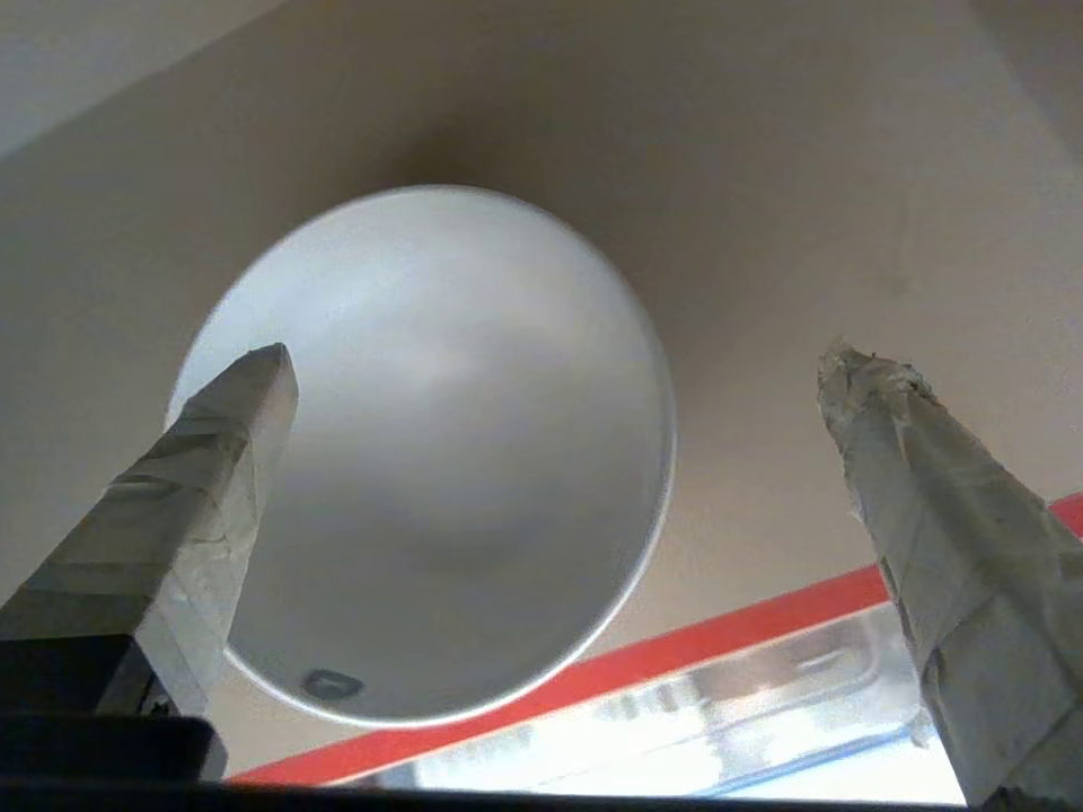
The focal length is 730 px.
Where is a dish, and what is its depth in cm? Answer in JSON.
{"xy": [446, 451], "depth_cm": 19.7}
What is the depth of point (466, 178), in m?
0.24
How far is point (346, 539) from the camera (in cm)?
18.4
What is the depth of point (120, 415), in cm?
25.3
